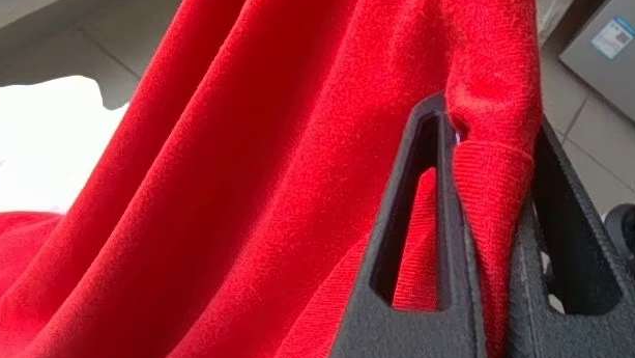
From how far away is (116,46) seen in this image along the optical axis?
111.9cm

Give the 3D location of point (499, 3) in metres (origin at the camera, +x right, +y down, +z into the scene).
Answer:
(0.035, -0.033, 0.124)

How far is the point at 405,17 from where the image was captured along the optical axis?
147 mm

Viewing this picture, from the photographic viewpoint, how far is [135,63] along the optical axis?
1.111 m

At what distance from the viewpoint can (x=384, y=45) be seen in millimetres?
155

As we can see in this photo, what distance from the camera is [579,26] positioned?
1.408m

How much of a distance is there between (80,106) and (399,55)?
57.9 cm

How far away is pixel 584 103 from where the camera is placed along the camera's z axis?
1425mm

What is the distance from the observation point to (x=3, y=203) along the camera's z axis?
623 mm

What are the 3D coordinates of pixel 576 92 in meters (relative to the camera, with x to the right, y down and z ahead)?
(0.574, -0.191, 1.433)

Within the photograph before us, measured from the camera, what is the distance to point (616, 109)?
144.8 centimetres

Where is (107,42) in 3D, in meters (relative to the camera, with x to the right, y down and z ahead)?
(-0.326, -0.218, 1.114)

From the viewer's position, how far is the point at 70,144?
653 millimetres
